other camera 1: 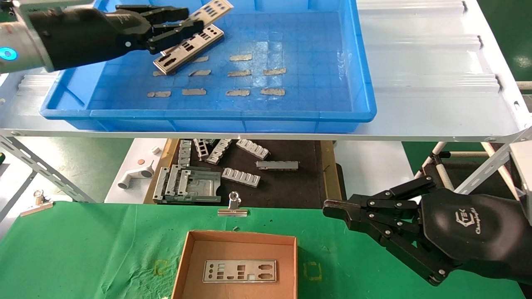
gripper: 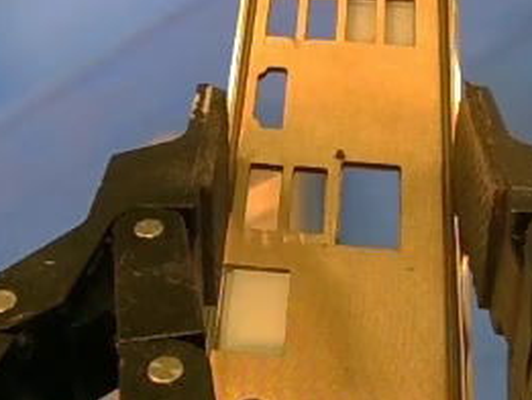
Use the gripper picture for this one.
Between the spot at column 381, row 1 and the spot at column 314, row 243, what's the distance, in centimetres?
5.7 cm.
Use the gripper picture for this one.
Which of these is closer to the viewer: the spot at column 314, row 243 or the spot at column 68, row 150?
The spot at column 314, row 243.
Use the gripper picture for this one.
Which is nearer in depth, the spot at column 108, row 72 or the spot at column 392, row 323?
The spot at column 392, row 323.
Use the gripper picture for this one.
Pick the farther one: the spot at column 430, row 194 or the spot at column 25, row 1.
The spot at column 25, row 1.
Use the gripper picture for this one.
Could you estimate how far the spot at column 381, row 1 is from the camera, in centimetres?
18.2 cm.
